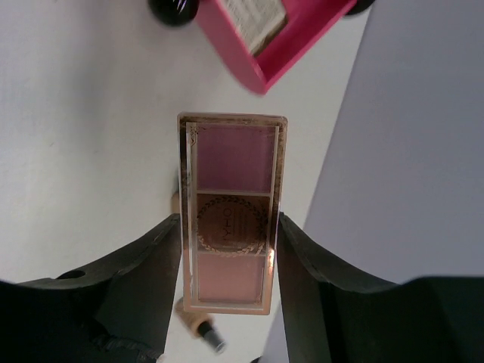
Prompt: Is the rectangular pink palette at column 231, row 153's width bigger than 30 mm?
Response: yep

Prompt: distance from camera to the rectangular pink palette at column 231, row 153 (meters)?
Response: 0.125

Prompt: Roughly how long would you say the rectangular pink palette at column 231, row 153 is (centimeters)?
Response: 9.4

